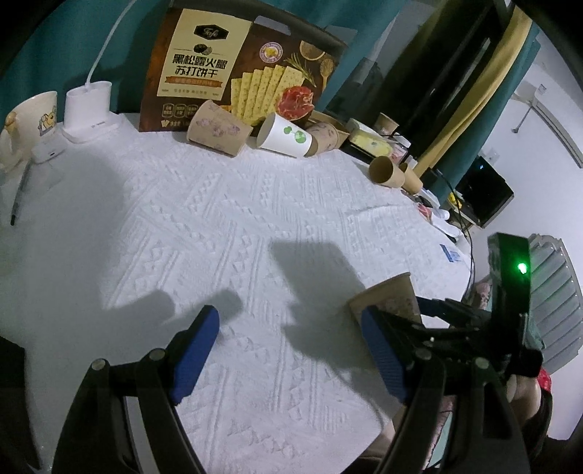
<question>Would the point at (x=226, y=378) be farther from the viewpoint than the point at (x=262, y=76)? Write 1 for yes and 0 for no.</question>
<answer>0</answer>
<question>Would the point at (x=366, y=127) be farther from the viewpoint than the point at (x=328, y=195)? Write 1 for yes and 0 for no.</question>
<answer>1</answer>
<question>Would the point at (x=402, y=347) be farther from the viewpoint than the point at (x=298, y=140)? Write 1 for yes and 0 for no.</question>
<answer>0</answer>
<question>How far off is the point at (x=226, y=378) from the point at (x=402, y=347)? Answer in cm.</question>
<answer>About 12.3 cm, straight-line.</answer>
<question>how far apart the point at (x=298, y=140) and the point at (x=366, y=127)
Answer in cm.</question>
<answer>I get 27.5 cm.</answer>
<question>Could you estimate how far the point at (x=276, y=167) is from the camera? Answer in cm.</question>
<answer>Approximately 35.0 cm.</answer>
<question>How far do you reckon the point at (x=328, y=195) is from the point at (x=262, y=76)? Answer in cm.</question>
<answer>I'd say 23.9 cm.</answer>
